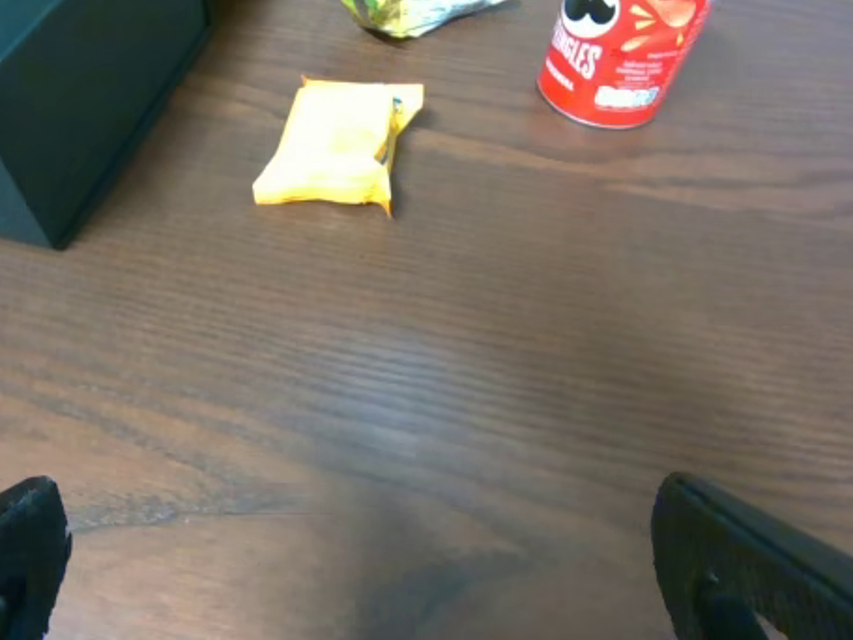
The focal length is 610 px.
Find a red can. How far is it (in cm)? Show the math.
Location: (636, 6)
Edge pixels: (561, 13), (687, 54)
Apparent span = √((687 - 561)² + (54 - 13)²) = 133 px
True span ≈ 6.3 cm
Depth = focal length · true span / apparent span = 610 · 6.3 / 133 = 28.9 cm
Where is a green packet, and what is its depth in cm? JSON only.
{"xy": [403, 0], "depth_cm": 34.3}
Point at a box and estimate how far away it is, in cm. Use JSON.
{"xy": [8, 126], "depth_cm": 21.2}
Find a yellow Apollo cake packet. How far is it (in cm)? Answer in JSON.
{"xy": [348, 116], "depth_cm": 27.9}
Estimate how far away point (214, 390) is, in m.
0.224
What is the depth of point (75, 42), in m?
0.238
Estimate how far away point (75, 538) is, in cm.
19.2
